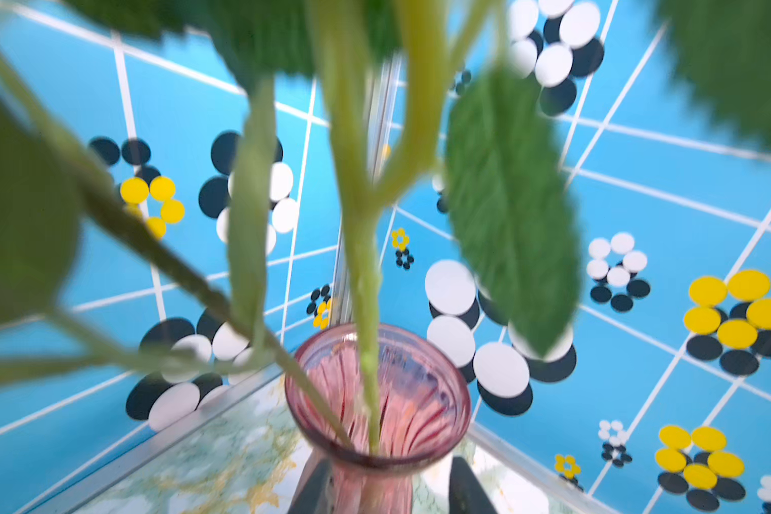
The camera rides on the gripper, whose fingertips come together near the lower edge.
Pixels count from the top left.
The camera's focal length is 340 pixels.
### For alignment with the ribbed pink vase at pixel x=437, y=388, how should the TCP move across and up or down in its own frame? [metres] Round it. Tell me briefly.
It's 0.03m right and 0.05m down in the gripper's frame.

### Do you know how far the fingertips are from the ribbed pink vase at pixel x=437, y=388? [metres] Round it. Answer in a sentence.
The ribbed pink vase at pixel x=437, y=388 sits 0.10m from the gripper's fingertips.

